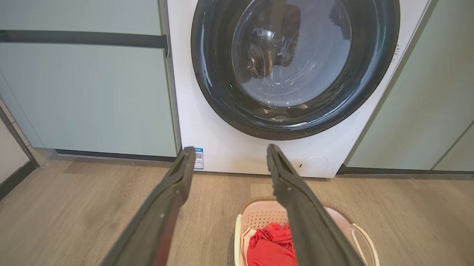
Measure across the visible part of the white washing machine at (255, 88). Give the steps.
Physical size ≈ 60.0 cm
Edge pixels: (175, 88), (385, 88)
Size in pixels = 385 − 175 = 210 px
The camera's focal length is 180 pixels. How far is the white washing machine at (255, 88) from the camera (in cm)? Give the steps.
Depth = focal length × physical size / size in pixels = 180 × 60.0 / 210 = 51.4 cm
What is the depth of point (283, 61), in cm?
48.5
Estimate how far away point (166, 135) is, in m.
0.61
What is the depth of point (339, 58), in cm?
46.2
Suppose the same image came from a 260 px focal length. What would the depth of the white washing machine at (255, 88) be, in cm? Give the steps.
Depth = focal length × physical size / size in pixels = 260 × 60.0 / 210 = 74.3 cm
